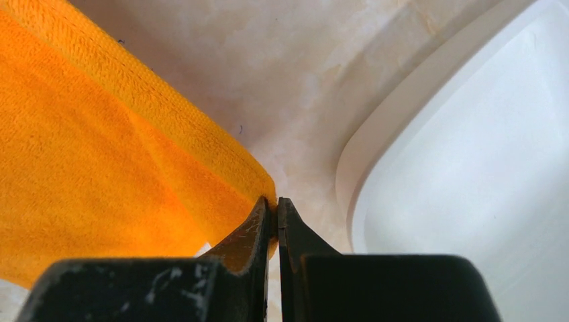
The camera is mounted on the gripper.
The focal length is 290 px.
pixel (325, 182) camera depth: 9.7 inches
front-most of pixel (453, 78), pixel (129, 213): pixel (453, 78)
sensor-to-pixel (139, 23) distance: 6.7 inches
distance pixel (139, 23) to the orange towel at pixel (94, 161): 3.5 inches
